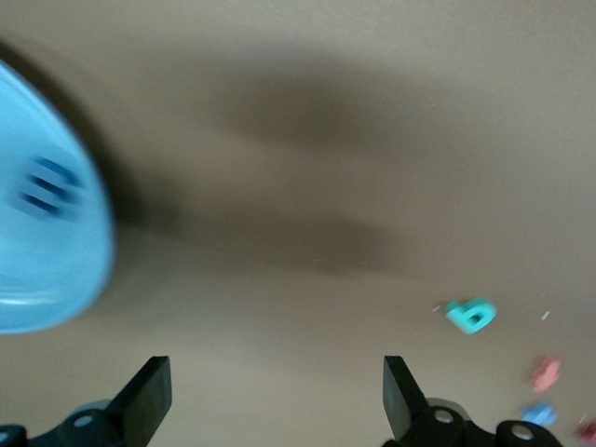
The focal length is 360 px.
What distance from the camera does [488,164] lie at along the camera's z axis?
215mm

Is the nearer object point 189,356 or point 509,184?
point 509,184

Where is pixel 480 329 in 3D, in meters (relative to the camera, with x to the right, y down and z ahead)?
(0.140, 0.079, 0.280)

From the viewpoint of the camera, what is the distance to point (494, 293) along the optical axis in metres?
0.263

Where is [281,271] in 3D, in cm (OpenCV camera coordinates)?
(-1.3, 3.1, 25.3)

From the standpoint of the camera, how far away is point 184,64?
0.618 feet

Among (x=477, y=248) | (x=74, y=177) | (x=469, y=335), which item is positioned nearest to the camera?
(x=74, y=177)

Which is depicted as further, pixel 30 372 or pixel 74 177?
pixel 30 372

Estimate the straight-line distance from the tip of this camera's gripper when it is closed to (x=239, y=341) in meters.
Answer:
0.131

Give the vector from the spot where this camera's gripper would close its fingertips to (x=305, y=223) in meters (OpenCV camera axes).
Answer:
(0.014, -0.065, 0.070)

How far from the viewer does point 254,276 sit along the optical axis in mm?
254

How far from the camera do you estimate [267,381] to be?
0.310 m

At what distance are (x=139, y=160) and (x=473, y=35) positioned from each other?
19.5cm

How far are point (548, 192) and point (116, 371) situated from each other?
35.1 centimetres

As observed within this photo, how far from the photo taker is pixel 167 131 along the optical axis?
205mm

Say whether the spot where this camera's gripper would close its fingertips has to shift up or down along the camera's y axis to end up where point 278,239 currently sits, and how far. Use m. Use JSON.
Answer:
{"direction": "up", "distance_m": 0.054}

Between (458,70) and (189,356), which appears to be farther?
(189,356)

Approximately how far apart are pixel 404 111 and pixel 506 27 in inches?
2.42

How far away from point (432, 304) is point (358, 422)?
0.503 feet

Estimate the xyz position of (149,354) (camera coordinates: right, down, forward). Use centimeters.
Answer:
(-12.4, 10.4, 29.3)

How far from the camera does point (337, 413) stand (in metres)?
0.332

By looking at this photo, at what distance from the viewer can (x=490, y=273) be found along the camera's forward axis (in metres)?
0.254

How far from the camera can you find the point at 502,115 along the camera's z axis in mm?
201

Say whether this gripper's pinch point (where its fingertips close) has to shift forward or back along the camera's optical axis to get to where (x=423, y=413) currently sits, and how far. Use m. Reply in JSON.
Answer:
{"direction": "back", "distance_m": 0.054}

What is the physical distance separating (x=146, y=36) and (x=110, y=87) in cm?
3.4

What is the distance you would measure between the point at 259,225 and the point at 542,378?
0.272 meters

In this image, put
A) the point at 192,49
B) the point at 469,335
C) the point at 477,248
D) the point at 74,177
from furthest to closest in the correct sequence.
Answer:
the point at 469,335
the point at 477,248
the point at 74,177
the point at 192,49
